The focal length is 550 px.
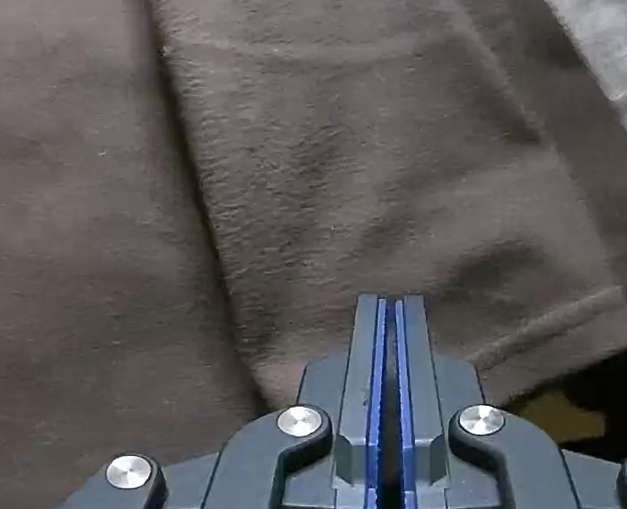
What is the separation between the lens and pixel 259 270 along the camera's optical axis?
13.3 centimetres

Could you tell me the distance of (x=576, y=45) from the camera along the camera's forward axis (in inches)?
6.59

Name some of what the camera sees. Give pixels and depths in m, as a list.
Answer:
- large brown fleece garment [42, 51]: 0.134 m

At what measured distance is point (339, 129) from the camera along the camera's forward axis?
0.468 ft

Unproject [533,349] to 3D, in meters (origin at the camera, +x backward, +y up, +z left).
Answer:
(-0.136, -0.027, -0.056)

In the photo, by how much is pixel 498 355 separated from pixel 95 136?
0.387ft

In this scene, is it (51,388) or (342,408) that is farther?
(51,388)

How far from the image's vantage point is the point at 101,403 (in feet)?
0.41

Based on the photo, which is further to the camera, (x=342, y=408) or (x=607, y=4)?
(x=607, y=4)

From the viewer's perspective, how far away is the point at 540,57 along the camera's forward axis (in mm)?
164

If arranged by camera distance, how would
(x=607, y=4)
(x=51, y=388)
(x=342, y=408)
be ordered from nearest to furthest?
(x=342, y=408) < (x=51, y=388) < (x=607, y=4)

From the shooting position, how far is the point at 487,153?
0.491 feet

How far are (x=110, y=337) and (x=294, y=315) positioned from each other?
4.5cm

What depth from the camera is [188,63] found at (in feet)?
0.45

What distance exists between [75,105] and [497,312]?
0.12m

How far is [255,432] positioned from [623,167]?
0.489 feet

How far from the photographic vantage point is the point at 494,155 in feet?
0.49

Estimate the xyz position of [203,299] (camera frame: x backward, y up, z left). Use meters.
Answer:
(-0.134, -0.011, 0.027)
